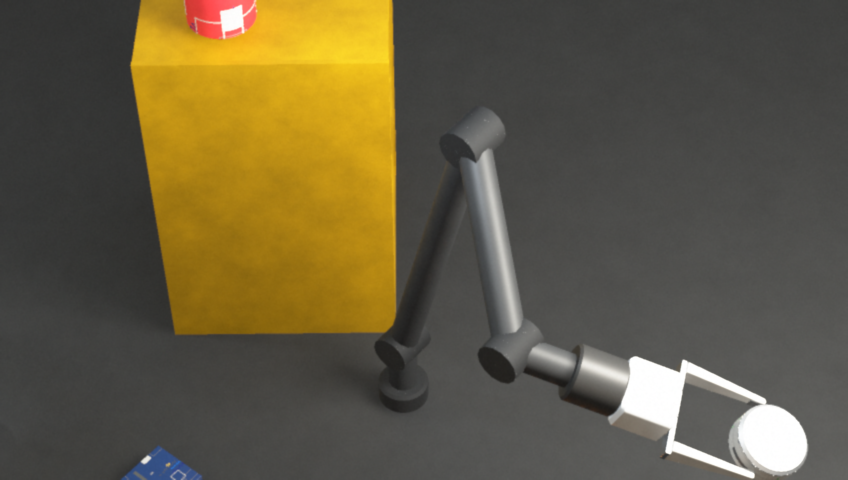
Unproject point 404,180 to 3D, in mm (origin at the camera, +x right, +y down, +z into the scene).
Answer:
(-30, -91, 2769)

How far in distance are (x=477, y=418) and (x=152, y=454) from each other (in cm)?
44.0

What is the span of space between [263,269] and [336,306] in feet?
0.409

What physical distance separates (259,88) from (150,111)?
14.3cm

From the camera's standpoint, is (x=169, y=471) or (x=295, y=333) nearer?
(x=169, y=471)

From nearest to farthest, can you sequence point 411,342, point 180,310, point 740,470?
point 740,470
point 411,342
point 180,310

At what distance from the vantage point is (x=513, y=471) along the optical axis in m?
2.397

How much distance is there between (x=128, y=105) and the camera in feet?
9.474

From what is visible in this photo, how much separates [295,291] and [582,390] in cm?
63.2

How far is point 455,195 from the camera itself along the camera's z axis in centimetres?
209.3

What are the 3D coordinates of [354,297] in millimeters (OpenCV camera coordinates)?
(-97, 80, 2507)

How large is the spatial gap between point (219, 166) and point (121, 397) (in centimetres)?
38.7

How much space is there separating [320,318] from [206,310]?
0.160 meters

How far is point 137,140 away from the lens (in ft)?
9.293

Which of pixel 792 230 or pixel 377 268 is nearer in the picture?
pixel 377 268

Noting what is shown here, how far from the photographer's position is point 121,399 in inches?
97.76

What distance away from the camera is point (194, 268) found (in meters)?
2.459

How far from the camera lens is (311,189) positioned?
2.349m

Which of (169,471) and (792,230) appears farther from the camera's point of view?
(792,230)

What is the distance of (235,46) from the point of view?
2.213 m

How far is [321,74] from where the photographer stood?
2.202 meters

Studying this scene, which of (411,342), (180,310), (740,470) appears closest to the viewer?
(740,470)

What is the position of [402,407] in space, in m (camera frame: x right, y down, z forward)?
(-0.029, 0.228, 2.451)
